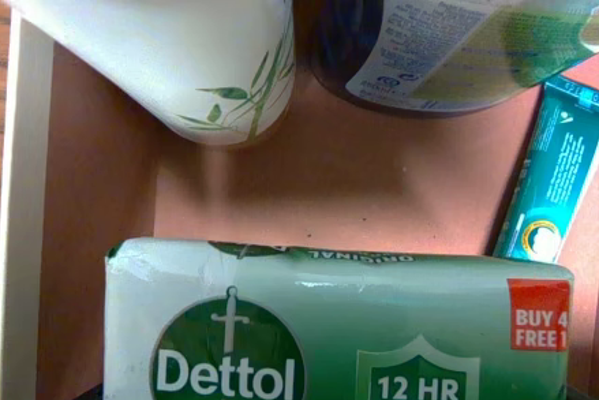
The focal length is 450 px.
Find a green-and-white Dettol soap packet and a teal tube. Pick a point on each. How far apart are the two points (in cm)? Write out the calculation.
Green-and-white Dettol soap packet: at (322, 370), depth ≈ 7.2 cm
Teal tube: at (580, 111), depth ≈ 17.3 cm
Gap in the image plane ≈ 12.6 cm
Depth gap = 17.3 − 7.2 = 10.1 cm
Straight-line distance = √(gap in the image plane² + depth gap²) = √(12.6² + 10.1²) = 16.1 cm
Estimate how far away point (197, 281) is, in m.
0.07
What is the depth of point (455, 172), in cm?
18.1
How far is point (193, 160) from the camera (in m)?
0.17
